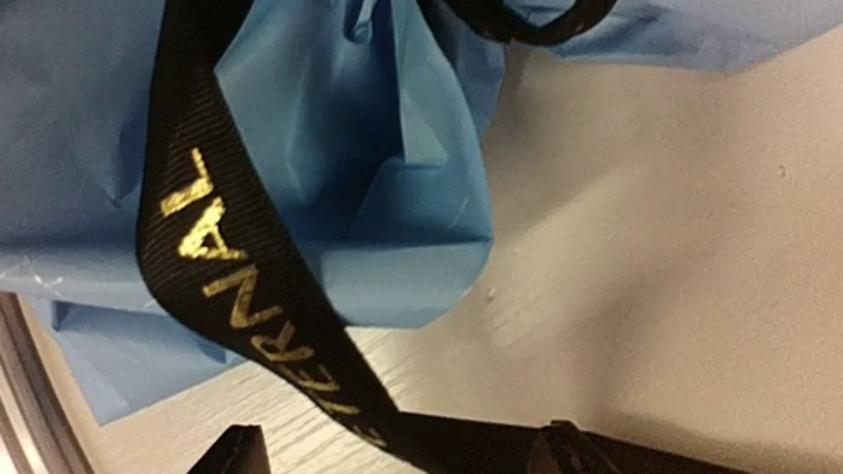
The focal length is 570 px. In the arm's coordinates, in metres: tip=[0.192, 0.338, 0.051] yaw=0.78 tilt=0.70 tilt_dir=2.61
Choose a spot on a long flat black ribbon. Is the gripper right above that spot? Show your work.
Long flat black ribbon: pixel (204, 218)
Where the gripper would land: (448, 393)
Error right in the picture ~ -0.024 m
Error up in the picture ~ 0.040 m
Picture right, in the arm's axes = (cos(yaw), sin(yaw)) = (cos(0.78), sin(0.78)) = (0.711, 0.703)
Picture up, in the arm's axes = (-sin(yaw), cos(yaw)) = (-0.703, 0.711)
Move = error right * picture right + error up * picture up = -0.024 * (0.711, 0.703) + 0.040 * (-0.703, 0.711) = (-0.045, 0.012) m
Goal = tip + move = (0.192, 0.338) + (-0.045, 0.012) = (0.147, 0.350) m
Distance to move = sqrt((-0.045)**2 + 0.012**2) = 0.047 m
Lined up (within 0.02 m)? 0.047 >= 0.02, so no
